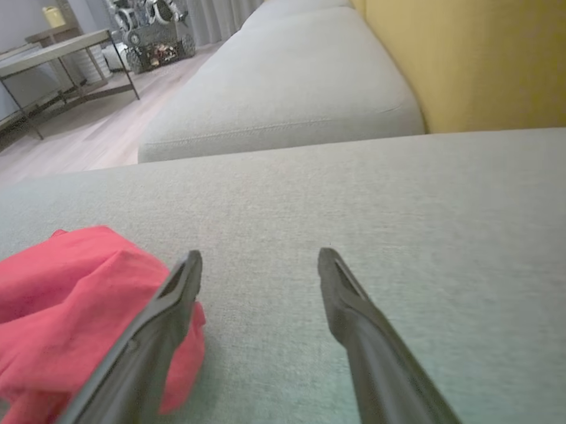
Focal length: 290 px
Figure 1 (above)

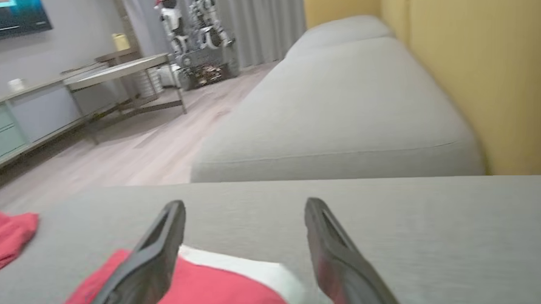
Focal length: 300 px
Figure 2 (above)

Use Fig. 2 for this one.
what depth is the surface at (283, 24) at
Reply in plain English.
Looks like 3.602 m.
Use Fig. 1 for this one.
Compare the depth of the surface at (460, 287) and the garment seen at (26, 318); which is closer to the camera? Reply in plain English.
The garment seen at (26, 318) is closest.
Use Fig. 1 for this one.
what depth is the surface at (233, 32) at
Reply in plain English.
It's about 3.345 m away.
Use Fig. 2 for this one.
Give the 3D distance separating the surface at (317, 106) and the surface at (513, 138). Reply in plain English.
That's roughly 0.348 m.
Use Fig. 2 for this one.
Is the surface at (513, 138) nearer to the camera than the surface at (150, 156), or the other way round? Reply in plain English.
That's the surface at (513, 138).
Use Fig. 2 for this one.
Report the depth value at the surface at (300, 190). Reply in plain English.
Estimated at 0.389 m.
